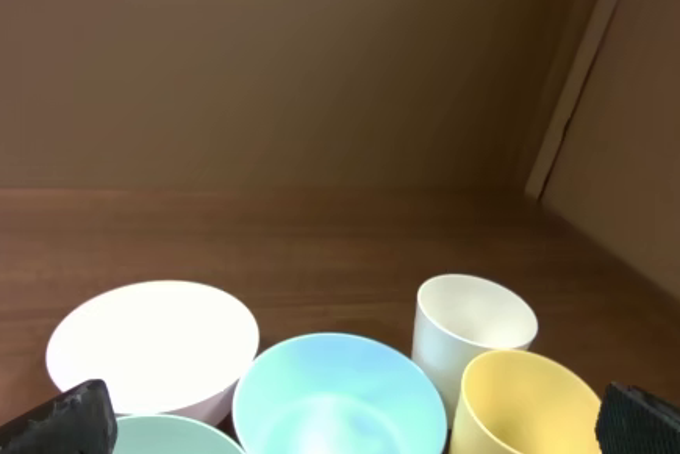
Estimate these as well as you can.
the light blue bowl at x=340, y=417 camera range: 13.1 inches
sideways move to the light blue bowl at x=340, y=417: Left: 0.8 inches
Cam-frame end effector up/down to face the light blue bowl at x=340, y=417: Down
